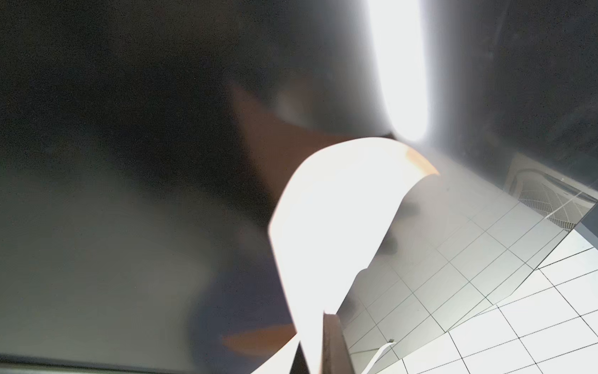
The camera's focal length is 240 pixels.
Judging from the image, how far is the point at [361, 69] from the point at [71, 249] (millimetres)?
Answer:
86 millimetres
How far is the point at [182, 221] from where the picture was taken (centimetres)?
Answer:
7.0 centimetres
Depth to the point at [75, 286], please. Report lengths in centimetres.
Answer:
7.1 centimetres
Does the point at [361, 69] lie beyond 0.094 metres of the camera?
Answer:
no
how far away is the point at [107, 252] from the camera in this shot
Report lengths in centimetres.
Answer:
6.8 centimetres
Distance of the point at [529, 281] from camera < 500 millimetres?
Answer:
no
